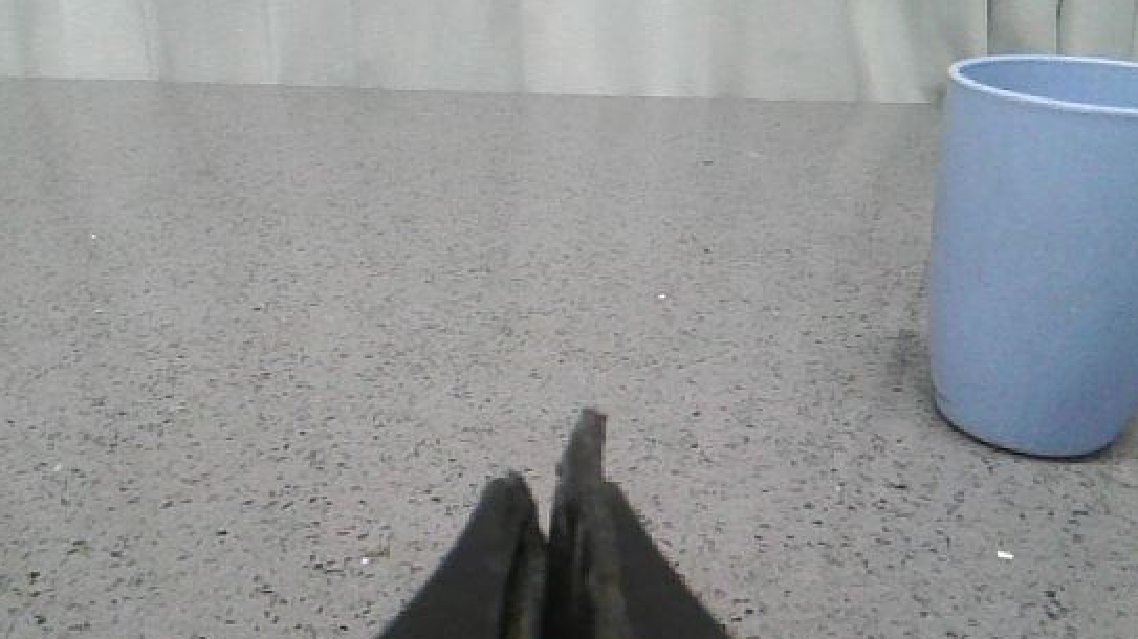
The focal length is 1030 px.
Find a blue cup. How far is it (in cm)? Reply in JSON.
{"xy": [1086, 172], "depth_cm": 26.1}
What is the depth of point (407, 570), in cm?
25.0
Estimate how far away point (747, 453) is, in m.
0.304
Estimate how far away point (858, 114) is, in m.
0.737
